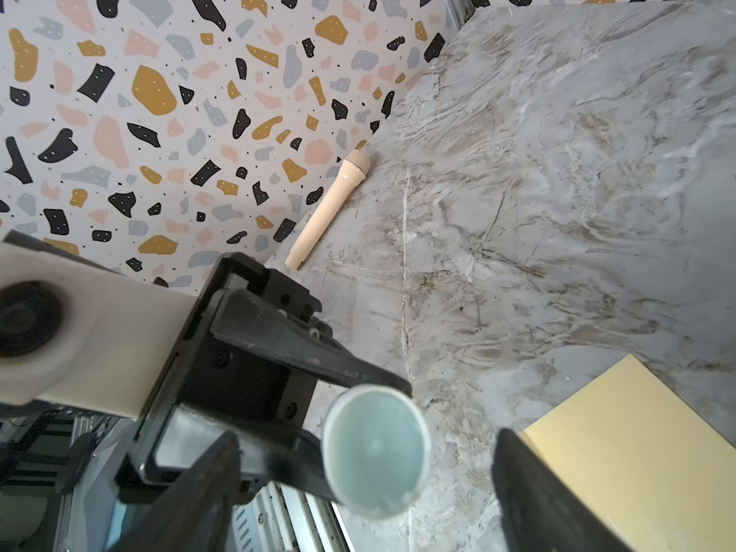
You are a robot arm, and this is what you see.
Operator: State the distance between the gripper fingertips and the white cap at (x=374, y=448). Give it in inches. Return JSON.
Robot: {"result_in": 0.2}
